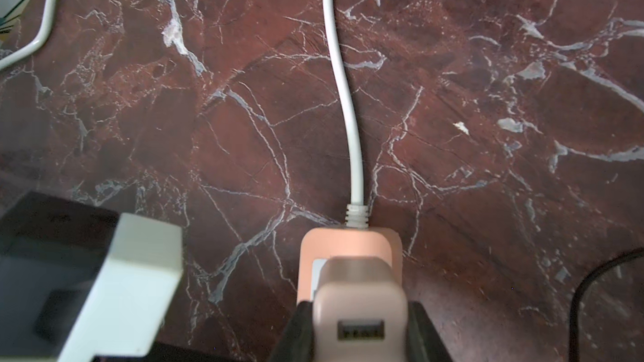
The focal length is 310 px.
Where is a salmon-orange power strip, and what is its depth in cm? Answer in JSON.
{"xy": [348, 243], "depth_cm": 15.2}
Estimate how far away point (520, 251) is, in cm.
15.9
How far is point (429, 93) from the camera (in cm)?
18.9
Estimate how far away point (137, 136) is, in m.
0.254
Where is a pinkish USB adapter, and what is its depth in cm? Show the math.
Pixel: (359, 328)
Edge pixels: (312, 324), (407, 322)
Span in pixels = sqrt((407 - 312)^2 + (324 - 322)^2) = 95 px
Real span ≈ 2.5 cm
Depth = focal length * real span / span in pixels = 310 * 2.5 / 95 = 8.2 cm
